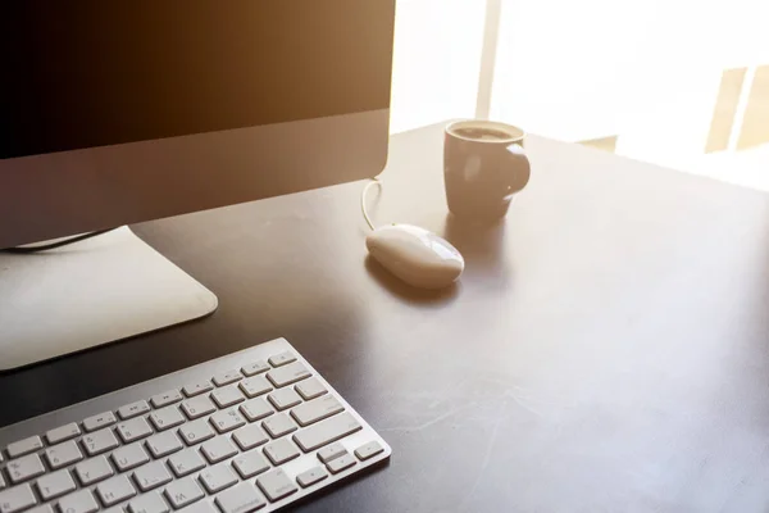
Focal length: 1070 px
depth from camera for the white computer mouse about 102.4 centimeters
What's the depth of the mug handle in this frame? about 114.5 centimeters
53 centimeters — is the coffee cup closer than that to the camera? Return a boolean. false
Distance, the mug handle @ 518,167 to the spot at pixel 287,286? about 29.4 centimeters
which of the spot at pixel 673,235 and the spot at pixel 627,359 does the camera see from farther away the spot at pixel 673,235
